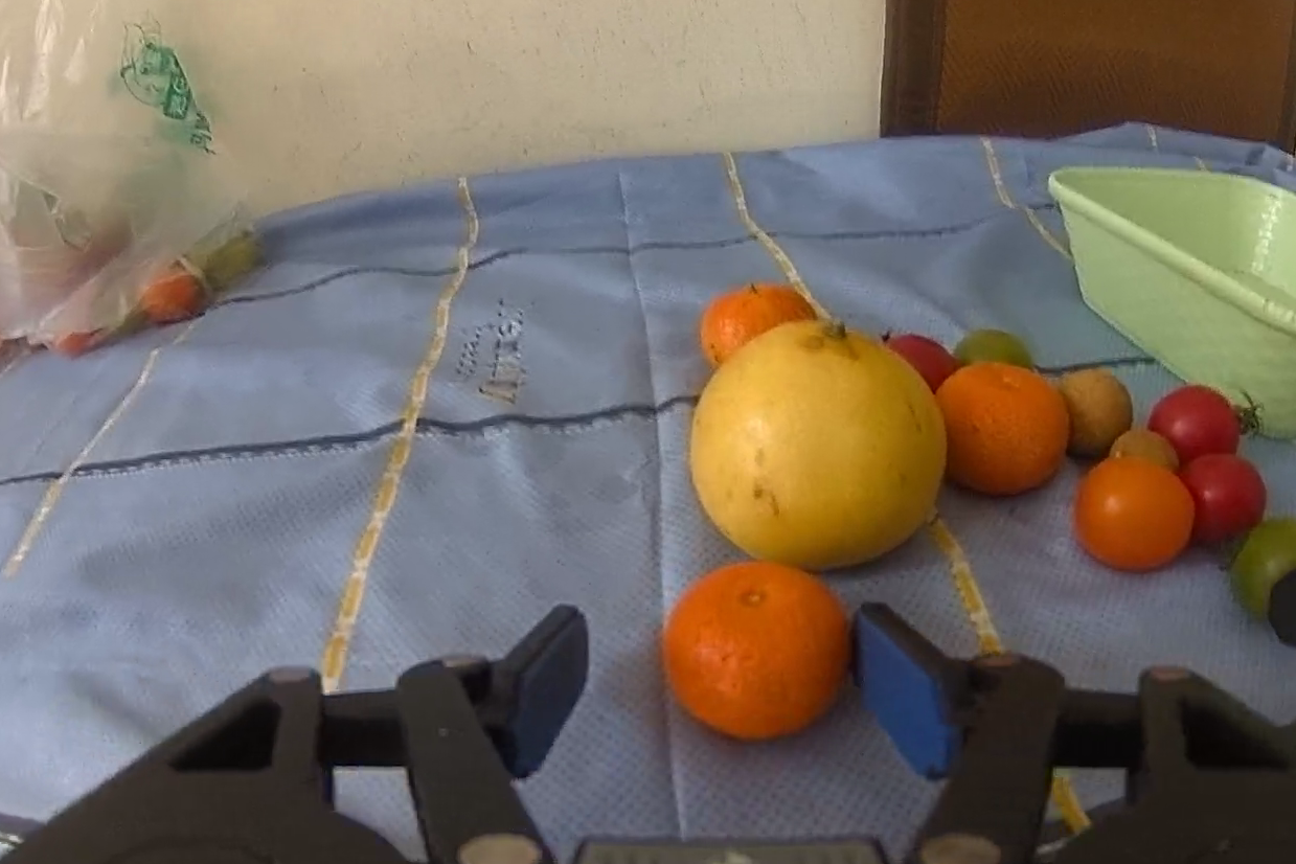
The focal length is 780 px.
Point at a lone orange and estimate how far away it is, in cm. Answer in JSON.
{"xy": [758, 650], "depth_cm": 14.5}
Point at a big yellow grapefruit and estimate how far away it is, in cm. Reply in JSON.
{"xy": [818, 446], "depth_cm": 16.9}
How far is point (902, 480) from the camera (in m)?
0.173
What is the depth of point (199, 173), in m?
0.364
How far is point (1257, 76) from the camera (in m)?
0.458
